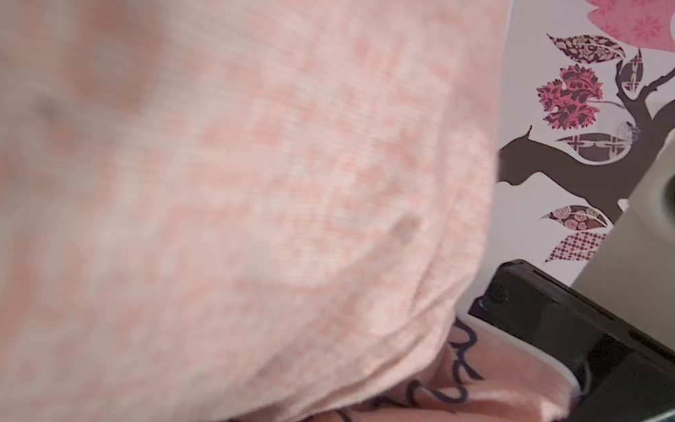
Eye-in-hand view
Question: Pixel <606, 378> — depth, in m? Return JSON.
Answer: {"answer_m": 0.159}

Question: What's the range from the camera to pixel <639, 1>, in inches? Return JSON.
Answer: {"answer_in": 25.3}

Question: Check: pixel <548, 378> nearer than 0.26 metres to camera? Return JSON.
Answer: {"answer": true}

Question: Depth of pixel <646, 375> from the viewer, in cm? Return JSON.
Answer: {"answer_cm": 16.0}

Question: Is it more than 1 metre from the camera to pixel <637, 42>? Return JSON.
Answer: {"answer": false}

